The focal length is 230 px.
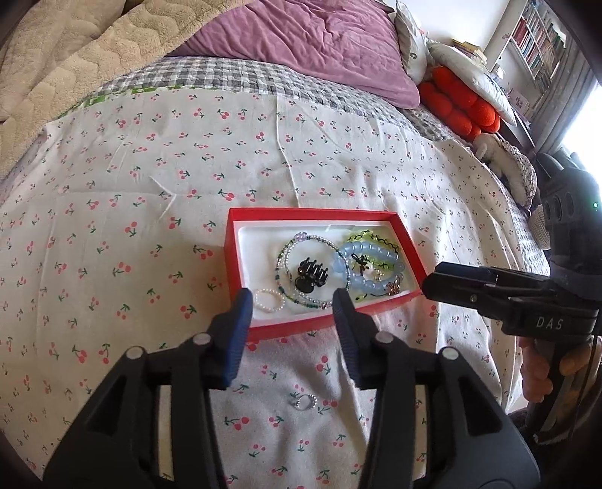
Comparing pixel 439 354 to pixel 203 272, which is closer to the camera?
pixel 439 354

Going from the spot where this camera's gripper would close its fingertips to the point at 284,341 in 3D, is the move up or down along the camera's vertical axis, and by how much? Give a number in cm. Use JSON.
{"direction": "down", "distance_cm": 5.3}

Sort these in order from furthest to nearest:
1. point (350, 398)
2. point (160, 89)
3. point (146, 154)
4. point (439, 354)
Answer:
point (160, 89) → point (146, 154) → point (350, 398) → point (439, 354)

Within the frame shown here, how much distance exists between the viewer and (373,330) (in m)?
0.081

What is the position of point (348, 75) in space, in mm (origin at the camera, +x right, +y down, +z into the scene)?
(156, -444, 511)

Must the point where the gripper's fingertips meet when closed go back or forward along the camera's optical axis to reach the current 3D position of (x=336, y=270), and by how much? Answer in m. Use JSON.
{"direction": "forward", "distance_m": 0.060}

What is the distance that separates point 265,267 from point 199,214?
0.301ft

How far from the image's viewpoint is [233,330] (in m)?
0.083

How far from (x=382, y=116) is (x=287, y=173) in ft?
1.071

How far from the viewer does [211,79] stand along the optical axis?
0.995 ft

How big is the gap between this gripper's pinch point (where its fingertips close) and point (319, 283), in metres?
0.046

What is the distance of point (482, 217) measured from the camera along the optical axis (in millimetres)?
393

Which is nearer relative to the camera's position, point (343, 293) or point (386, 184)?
point (343, 293)

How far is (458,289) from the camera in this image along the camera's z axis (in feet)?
0.384

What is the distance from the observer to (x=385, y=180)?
1.102 feet

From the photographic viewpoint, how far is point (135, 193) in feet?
0.667

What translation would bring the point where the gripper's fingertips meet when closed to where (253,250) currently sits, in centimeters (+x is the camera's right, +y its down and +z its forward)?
(-2.9, -2.4, 4.8)

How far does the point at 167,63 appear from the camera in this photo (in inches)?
12.40

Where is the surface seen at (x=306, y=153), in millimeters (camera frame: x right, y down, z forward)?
(22, -123, 325)

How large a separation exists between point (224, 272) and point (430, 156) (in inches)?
20.33

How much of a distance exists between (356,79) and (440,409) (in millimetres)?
700

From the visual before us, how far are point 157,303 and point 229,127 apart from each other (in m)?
0.251

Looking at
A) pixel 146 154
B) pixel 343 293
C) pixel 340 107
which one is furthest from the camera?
pixel 340 107

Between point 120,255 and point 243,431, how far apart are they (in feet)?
0.589

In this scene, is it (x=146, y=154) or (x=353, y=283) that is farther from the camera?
(x=146, y=154)

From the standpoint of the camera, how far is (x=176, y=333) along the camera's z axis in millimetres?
150

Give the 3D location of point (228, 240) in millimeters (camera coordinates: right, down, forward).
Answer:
(-51, 2, 181)
